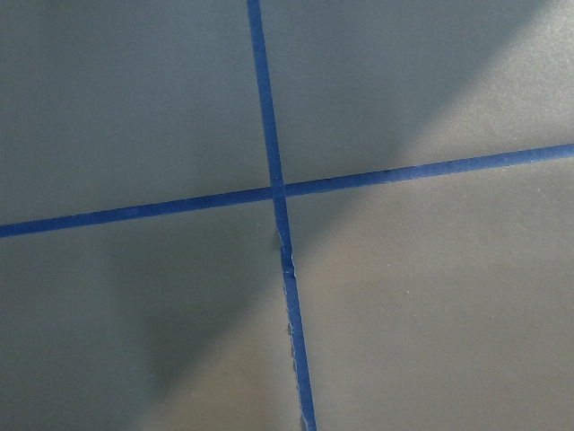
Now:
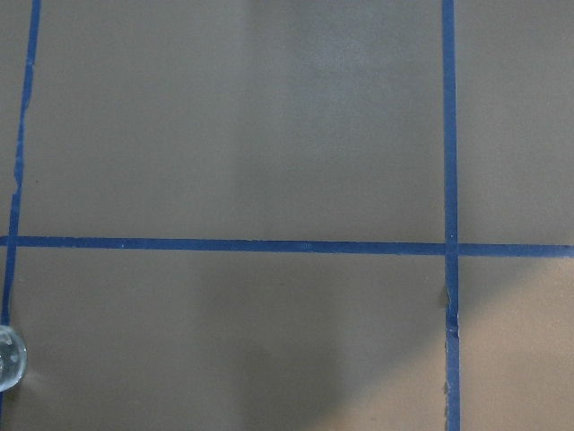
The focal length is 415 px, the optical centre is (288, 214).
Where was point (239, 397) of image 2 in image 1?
[88, 377]
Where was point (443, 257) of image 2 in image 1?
[271, 201]
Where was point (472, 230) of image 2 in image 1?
[296, 169]
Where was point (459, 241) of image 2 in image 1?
[285, 182]
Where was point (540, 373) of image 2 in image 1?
[376, 299]
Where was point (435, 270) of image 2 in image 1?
[265, 216]
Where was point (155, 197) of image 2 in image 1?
out of view
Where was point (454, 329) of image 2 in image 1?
[290, 270]
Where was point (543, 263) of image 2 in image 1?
[366, 191]
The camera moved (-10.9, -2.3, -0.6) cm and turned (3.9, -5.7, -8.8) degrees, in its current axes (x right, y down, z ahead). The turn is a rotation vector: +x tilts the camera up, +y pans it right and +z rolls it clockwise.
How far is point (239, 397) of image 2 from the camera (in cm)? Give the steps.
Same point in image 1: (88, 377)
Lens distortion: small
Without the rotation = (88, 377) rotated by (-3.9, 5.7, 8.8) degrees = (108, 373)
Parallax in x = 108 - 239 = -131 px
Pixels from centre = 108 - 288 = -180 px
Depth = (focal length * move right - pixels from centre * move ahead) / parallax = (415 * (-10.9) - (-180) * (-0.6)) / (-131) = (-4523.5 - 108) / (-131) = -4631.5 / (-131) = 35.4 cm
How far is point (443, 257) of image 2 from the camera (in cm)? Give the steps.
Same point in image 1: (271, 201)
Lens distortion: small
Without the rotation = (271, 201) rotated by (-3.9, 5.7, 8.8) degrees = (312, 230)
Parallax in x = 312 - 443 = -131 px
Pixels from centre = 312 - 288 = 24 px
Depth = (focal length * move right - pixels from centre * move ahead) / parallax = (415 * (-10.9) - 24 * (-0.6)) / (-131) = (-4523.5 - (-14.4)) / (-131) = -4509.1 / (-131) = 34.4 cm
